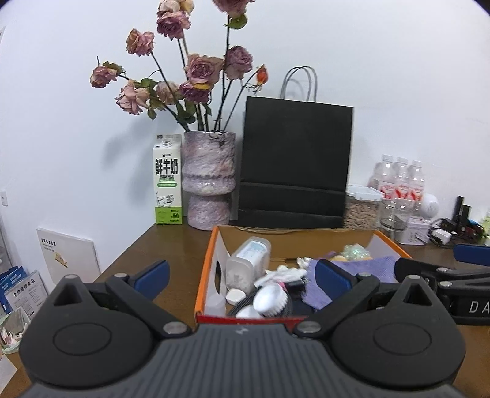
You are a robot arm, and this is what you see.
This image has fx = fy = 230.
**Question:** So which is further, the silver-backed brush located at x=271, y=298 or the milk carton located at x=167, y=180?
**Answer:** Looks like the milk carton.

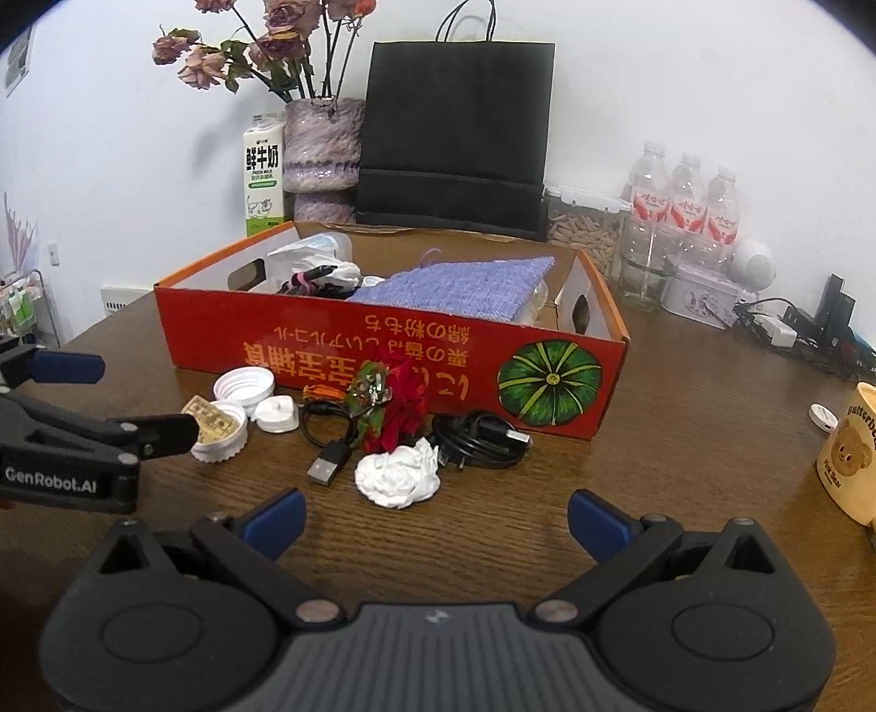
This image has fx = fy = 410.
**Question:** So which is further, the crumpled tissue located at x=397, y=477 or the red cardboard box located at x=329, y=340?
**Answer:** Looks like the red cardboard box.

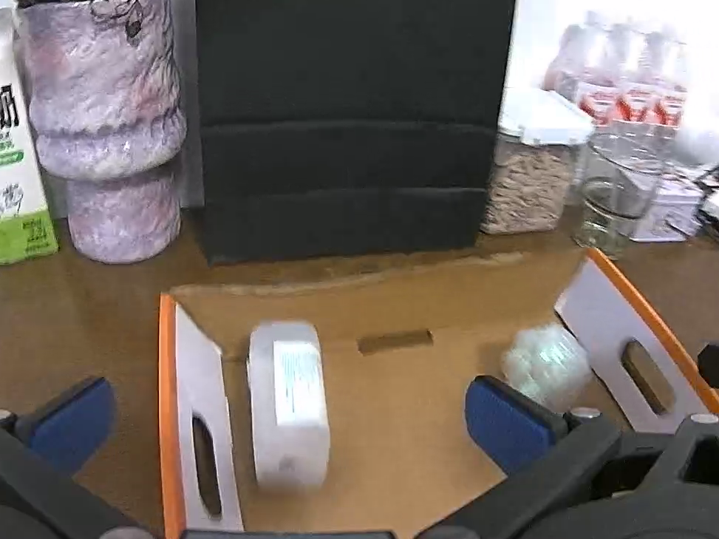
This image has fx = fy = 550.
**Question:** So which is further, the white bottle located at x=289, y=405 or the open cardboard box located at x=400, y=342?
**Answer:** Looks like the open cardboard box.

